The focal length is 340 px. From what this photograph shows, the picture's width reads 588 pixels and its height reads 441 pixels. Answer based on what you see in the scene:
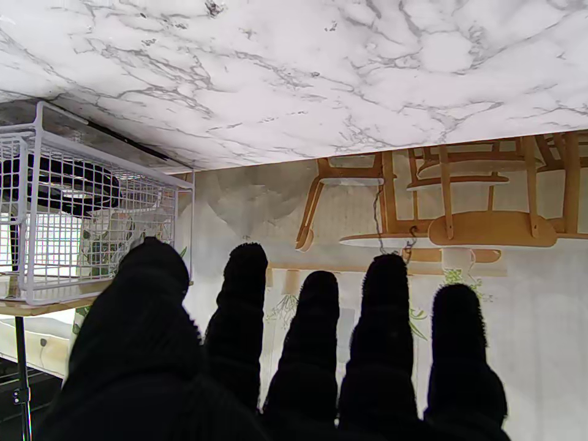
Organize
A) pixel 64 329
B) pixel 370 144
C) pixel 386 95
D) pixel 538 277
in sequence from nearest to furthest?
pixel 386 95
pixel 370 144
pixel 538 277
pixel 64 329

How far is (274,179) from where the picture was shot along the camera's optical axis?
0.726 meters

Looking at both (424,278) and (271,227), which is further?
(271,227)

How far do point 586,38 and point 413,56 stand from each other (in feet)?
0.311

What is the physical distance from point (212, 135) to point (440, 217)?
0.404 metres

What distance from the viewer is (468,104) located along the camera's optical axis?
283 millimetres

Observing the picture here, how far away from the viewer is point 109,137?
14.46 inches

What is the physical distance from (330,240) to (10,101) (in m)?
0.494

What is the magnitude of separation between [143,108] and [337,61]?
18.4cm

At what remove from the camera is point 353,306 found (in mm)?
594

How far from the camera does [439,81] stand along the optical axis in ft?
0.814

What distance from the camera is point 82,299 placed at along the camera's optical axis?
32.3 cm

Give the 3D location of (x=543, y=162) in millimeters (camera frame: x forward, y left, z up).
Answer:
(544, -404, 93)

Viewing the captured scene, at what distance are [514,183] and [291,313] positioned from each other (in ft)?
1.455

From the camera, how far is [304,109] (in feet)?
0.991

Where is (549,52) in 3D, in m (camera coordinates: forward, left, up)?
(0.210, -0.158, 0.103)

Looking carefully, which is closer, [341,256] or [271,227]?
[341,256]

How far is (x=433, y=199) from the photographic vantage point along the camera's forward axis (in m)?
0.586

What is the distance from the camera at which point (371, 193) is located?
63.3 cm

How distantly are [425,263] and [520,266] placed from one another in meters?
0.135

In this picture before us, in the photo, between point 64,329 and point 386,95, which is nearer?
point 386,95

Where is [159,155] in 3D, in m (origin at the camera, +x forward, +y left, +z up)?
(0.447, 0.179, 0.086)

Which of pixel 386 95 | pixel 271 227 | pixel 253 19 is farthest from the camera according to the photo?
pixel 271 227
